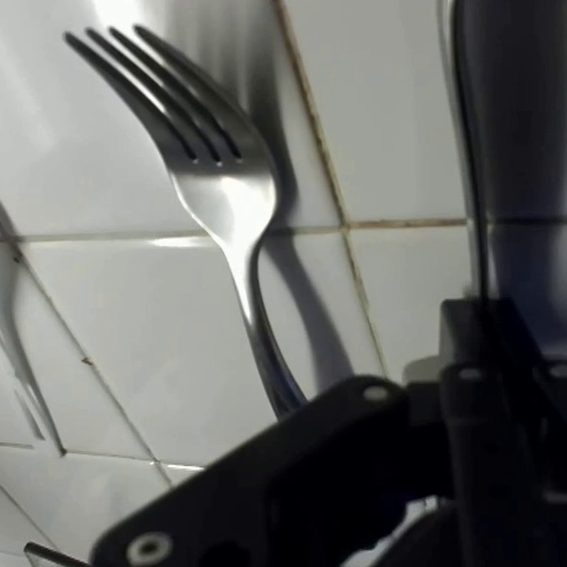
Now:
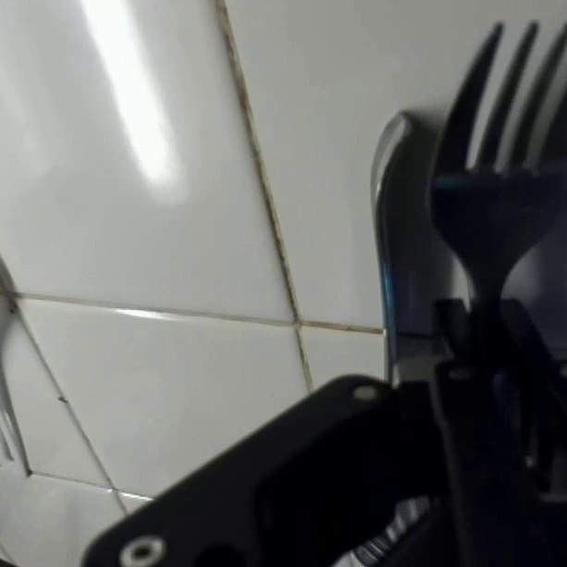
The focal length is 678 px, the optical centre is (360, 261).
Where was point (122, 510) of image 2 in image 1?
[166, 482]
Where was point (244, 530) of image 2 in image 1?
on the gripper
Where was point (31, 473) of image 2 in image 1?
[65, 451]
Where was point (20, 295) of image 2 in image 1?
[23, 239]
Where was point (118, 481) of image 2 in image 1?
[159, 452]
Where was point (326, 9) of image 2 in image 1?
out of view
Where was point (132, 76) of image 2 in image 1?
out of view
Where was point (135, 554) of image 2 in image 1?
on the gripper
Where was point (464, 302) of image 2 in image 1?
moved
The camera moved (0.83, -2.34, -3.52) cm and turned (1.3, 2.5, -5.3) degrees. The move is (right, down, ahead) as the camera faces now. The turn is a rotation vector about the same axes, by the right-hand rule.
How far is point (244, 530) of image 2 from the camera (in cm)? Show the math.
Same point in image 1: it moves with the camera, so can't triangulate
Depth ≈ 8.9 cm
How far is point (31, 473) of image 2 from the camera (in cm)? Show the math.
Same point in image 1: (65, 451)
Lens distortion: small
With the camera's turn undone = (65, 451) rotated by (-1.3, -2.5, 5.3) degrees = (10, 442)
Disparity in y = 442 − 473 = -31 px
Pixels from centre = 442 − 261 = 181 px
Depth = (focal length × move down − pixels from centre × move ahead) ÷ disparity = (678 × (-2.34) − 181 × (-3.52)) ÷ (-31) = (-1586.52 − (-637.12)) ÷ (-31) = -949.4 ÷ (-31) = 30.6 cm
